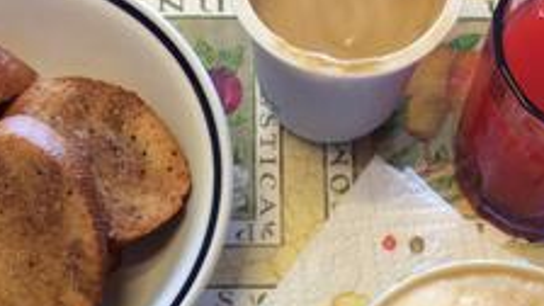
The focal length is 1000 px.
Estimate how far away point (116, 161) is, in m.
0.333
